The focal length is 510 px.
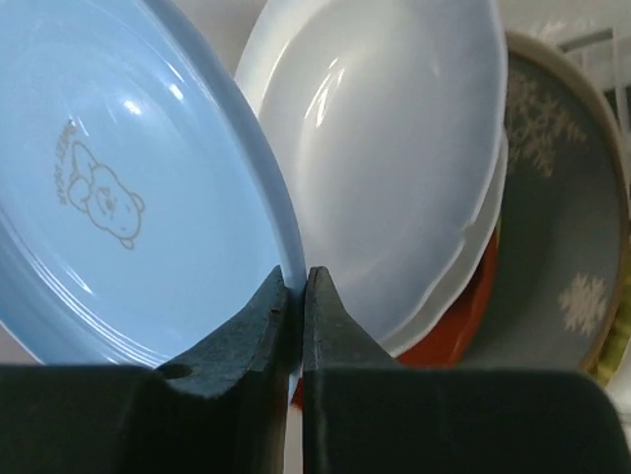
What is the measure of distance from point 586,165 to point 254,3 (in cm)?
21.9

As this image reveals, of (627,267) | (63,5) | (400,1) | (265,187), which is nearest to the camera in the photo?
(265,187)

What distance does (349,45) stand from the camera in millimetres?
249

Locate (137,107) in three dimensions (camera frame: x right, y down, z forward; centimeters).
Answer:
(-5.6, -4.0, 15.6)

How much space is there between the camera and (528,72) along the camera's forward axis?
240 millimetres

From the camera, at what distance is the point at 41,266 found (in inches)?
9.27

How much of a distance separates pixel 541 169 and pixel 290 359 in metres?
0.18

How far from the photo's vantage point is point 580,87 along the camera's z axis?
22.3 centimetres

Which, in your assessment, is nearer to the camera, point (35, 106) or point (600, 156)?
point (35, 106)

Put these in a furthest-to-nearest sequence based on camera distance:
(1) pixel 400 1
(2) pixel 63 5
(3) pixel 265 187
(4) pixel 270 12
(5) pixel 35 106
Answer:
(4) pixel 270 12 > (1) pixel 400 1 > (5) pixel 35 106 > (2) pixel 63 5 > (3) pixel 265 187

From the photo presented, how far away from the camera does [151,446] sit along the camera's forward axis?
3.7 centimetres

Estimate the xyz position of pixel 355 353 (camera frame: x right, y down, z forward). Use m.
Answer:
(0.007, 0.019, 0.084)

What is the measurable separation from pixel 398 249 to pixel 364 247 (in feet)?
0.09

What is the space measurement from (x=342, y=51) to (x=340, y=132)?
41 mm

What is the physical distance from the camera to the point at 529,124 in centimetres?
24.3

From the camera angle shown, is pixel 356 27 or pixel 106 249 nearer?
pixel 106 249

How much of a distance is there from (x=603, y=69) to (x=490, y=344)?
6.10 inches

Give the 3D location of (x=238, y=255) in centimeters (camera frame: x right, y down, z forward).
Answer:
(-2.5, 0.6, 16.5)

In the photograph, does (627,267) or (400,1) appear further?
(627,267)

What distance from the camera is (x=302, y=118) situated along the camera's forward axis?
0.947ft

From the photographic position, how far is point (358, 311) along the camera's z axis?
204mm

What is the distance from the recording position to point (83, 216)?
0.20m

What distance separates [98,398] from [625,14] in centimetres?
30.7
